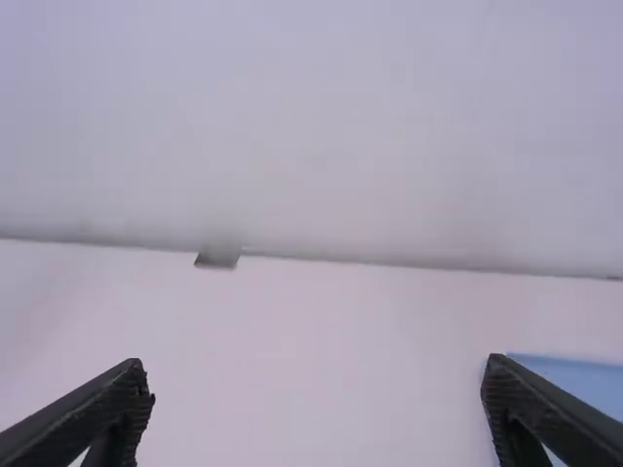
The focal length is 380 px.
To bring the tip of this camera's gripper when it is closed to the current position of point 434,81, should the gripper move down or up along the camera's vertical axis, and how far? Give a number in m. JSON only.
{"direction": "up", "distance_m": 0.198}

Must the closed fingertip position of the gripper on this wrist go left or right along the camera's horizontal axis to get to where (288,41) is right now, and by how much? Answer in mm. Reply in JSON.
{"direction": "left", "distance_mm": 26}

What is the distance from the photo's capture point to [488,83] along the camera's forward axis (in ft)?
1.270

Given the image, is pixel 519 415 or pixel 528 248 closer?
pixel 519 415

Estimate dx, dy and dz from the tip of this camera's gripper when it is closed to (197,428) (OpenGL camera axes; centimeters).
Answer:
(-12.2, -16.6, -30.4)

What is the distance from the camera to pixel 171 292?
55.1cm

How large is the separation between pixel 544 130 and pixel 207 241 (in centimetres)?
47.5

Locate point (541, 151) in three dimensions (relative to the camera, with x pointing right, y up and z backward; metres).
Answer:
(0.256, 0.097, -0.423)

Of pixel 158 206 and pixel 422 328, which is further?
pixel 158 206

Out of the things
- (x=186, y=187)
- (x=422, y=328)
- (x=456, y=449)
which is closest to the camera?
(x=456, y=449)

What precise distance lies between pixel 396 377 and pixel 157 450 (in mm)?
265

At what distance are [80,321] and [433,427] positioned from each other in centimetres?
46.6

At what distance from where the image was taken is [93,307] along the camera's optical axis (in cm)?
53.3

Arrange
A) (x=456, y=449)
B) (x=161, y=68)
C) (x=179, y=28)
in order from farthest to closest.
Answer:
(x=161, y=68) > (x=179, y=28) > (x=456, y=449)

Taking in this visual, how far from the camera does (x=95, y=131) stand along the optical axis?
506 millimetres

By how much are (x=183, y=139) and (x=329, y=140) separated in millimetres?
190

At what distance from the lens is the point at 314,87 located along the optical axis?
42.0cm

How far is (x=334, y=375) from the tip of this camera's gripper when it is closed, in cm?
36.9

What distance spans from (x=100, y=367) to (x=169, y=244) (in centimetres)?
21.9

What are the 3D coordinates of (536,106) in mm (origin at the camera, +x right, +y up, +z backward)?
(233, 137, -394)

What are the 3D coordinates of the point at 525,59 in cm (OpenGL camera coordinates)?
(20.7, 17.4, -36.8)

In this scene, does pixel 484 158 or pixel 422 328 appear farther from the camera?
pixel 422 328

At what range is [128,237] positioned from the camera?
24.68 inches

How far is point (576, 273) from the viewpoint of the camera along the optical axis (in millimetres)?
524

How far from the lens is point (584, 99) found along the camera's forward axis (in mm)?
382

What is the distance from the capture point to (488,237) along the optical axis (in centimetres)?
50.9

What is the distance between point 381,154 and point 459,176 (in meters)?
0.099
